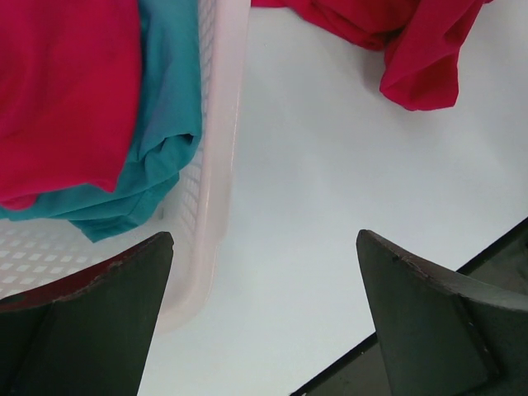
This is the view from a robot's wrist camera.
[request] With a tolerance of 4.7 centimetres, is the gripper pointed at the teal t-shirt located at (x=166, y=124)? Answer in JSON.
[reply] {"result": false}
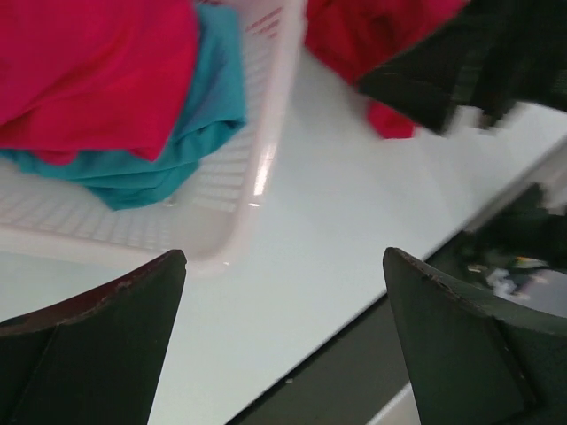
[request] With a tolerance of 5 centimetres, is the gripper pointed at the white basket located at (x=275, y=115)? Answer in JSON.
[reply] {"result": true}
